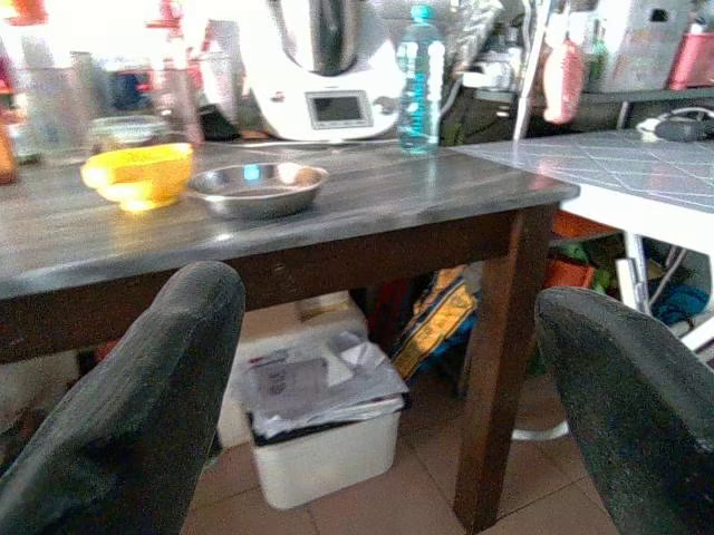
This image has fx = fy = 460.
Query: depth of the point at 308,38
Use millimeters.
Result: 849 mm
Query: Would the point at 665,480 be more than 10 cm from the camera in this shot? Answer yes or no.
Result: No
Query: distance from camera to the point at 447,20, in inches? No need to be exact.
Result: 42 in
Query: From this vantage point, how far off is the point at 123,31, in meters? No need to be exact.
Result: 0.88 m
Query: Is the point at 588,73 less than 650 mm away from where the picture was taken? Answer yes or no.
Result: No
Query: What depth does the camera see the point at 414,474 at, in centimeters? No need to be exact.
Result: 102 cm
